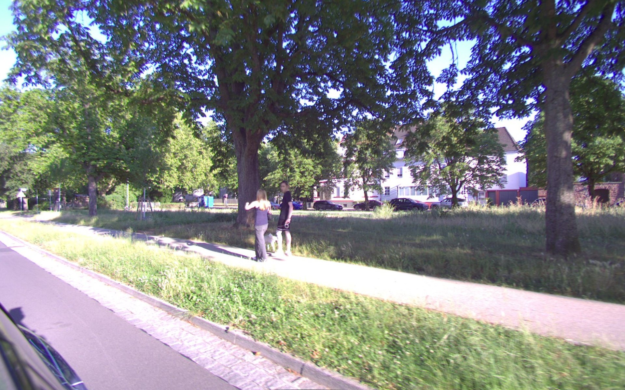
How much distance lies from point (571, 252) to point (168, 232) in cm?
1379

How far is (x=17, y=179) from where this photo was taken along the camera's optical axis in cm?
4428

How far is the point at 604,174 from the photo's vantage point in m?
24.2

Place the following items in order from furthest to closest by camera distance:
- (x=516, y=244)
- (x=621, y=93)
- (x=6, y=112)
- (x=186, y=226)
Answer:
(x=6, y=112) → (x=186, y=226) → (x=621, y=93) → (x=516, y=244)

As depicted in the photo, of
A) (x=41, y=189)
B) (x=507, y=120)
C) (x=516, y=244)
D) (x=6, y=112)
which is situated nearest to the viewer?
(x=516, y=244)

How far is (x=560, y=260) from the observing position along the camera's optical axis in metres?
6.03

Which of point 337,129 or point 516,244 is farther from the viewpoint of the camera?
point 337,129

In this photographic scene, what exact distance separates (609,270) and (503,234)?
5.75 meters

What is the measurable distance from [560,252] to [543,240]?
8.35ft

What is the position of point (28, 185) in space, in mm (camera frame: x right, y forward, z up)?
(-38512, 44764, 1140)

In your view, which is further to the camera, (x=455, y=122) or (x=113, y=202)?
(x=113, y=202)

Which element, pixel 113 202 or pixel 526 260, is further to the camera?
pixel 113 202

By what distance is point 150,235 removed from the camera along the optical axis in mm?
14002

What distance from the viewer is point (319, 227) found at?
13.6 metres

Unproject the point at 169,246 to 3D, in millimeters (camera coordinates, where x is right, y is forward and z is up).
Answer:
(-4519, 10612, -1673)

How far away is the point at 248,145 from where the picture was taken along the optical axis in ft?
39.2

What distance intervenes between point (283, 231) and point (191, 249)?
362 cm

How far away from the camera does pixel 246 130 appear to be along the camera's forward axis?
35.1 ft

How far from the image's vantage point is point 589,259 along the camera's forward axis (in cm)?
586

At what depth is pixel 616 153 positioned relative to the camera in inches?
840

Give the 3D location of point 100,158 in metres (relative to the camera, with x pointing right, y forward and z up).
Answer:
(-16.10, 25.17, 2.66)

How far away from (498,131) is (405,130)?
2774 mm

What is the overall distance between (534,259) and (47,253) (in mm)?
13043
